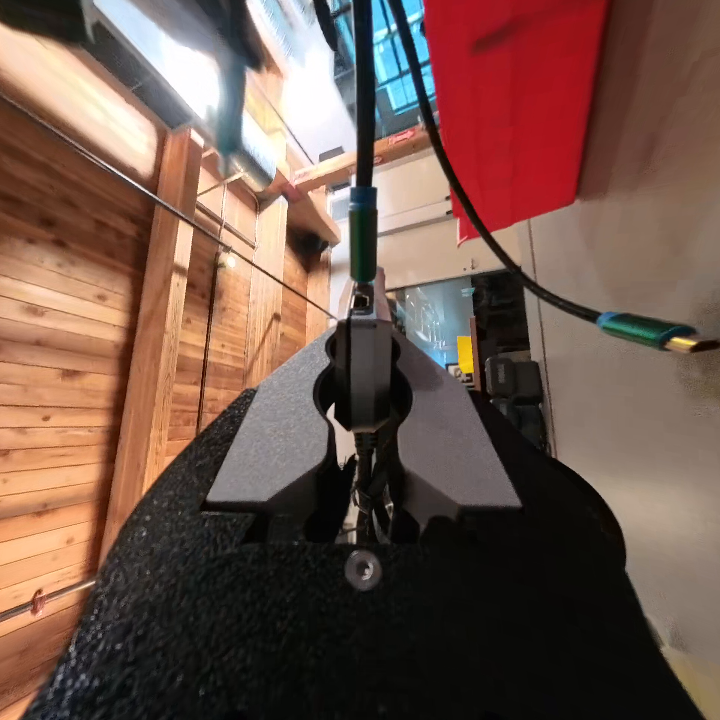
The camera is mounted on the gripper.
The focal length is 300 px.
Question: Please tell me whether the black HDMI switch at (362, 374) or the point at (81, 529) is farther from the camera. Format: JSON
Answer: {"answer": "point at (81, 529)"}

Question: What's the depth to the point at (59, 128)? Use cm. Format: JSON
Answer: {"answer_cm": 212.3}

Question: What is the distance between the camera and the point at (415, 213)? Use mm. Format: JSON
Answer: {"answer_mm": 4565}

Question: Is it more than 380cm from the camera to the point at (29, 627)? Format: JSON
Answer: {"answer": false}

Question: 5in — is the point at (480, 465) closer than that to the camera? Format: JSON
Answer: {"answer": true}

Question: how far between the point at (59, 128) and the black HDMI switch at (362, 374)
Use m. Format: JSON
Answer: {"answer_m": 3.351}

